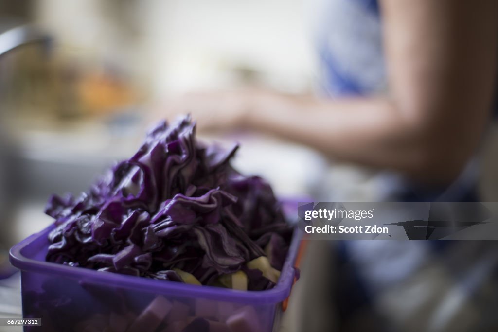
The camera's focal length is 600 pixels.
From the viewpoint of this photo, the purple container rim is 356 mm away.
